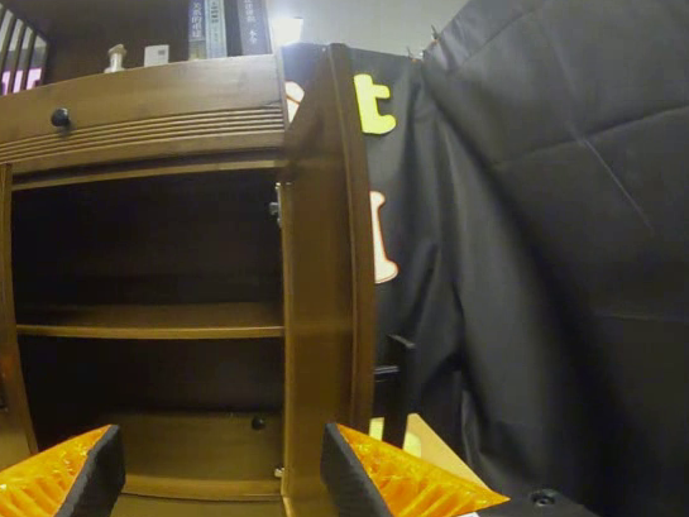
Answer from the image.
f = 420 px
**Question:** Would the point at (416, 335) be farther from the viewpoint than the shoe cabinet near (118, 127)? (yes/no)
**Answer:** Yes

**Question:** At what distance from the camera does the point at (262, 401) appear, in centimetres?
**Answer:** Roughly 84.2cm

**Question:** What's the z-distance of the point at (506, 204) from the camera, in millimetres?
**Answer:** Roughly 984mm

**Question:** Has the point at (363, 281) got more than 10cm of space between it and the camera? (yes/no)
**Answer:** Yes

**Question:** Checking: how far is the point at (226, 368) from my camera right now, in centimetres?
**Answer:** Roughly 84.3cm

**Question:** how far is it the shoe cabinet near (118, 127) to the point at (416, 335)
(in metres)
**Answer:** Roughly 1.090m

